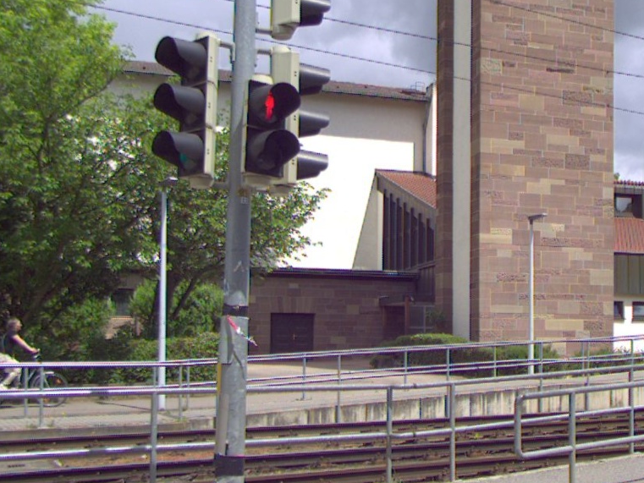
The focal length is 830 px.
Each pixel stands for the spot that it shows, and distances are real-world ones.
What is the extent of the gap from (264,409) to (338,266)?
2388cm

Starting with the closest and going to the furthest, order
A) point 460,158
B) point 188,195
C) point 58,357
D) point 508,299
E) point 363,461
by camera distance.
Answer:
point 363,461 < point 58,357 < point 188,195 < point 508,299 < point 460,158

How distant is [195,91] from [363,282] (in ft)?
112

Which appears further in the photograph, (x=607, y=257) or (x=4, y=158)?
(x=607, y=257)

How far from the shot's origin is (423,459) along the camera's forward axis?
9.08 metres

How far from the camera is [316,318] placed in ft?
125

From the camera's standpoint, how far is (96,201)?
1786cm

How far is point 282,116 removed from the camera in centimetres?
527

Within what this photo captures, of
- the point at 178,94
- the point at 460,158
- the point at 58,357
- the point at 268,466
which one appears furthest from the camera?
the point at 460,158

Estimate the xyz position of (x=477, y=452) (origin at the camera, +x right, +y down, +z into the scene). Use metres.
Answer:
(1.80, 2.32, 9.32)

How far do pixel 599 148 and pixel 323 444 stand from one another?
21.5 meters

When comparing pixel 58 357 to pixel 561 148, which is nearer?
pixel 58 357

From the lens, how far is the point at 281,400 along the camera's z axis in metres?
15.1

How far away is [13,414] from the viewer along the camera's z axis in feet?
45.0

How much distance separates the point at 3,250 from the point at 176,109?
13.3m

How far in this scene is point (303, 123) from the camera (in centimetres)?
536

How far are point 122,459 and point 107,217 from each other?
31.6ft

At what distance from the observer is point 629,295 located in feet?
107

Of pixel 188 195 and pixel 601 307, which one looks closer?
pixel 188 195

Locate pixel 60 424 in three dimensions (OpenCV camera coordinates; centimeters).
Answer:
(-392, 266, 1267)

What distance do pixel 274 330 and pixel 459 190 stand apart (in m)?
12.3

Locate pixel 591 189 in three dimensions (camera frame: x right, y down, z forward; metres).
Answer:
(9.34, -1.74, 28.39)

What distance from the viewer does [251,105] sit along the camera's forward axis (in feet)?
16.5
